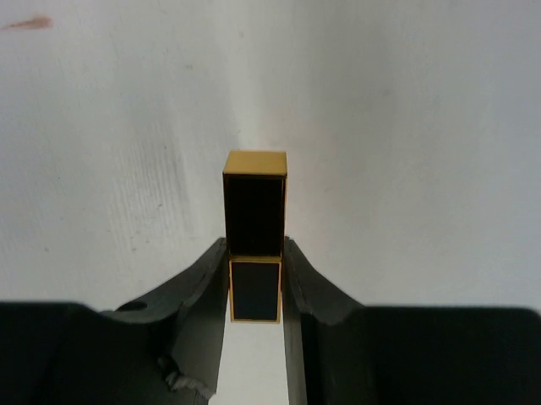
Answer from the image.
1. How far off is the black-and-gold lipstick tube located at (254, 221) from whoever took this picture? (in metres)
Along the camera's viewing axis, the black-and-gold lipstick tube located at (254, 221) is 0.129 m out.
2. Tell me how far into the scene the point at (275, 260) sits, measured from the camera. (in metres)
Measured from the camera, the point at (275, 260) is 0.136 m away.
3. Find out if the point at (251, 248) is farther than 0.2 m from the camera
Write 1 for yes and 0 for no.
0
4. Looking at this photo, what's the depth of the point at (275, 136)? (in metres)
Seen from the camera, the point at (275, 136) lies at a depth of 0.255 m.
